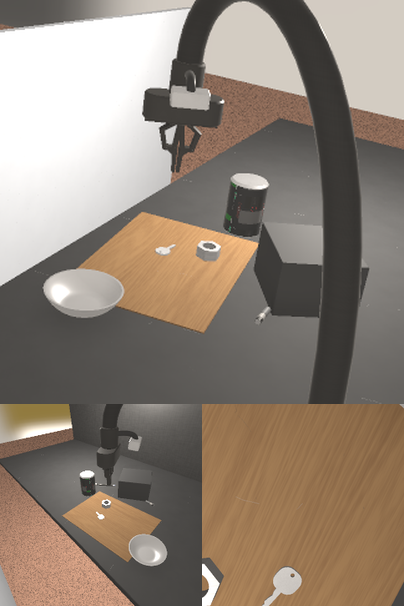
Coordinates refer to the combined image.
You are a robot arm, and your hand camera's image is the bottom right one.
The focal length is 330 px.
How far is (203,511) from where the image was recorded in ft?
0.983

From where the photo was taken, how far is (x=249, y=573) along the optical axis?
0.309 meters

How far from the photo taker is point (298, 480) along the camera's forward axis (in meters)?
0.300

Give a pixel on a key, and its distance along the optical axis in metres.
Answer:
(284, 584), 0.308 metres

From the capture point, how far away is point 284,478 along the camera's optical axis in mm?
299

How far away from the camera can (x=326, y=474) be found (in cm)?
30.0

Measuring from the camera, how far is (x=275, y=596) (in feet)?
1.016

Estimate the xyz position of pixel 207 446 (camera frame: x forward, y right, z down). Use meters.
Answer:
(0.293, -0.086, -0.052)

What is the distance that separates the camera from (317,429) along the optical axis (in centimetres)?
29.5

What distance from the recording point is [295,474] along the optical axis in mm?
299

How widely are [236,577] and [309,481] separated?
113mm

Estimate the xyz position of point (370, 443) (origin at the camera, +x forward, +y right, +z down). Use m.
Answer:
(0.299, 0.060, -0.055)
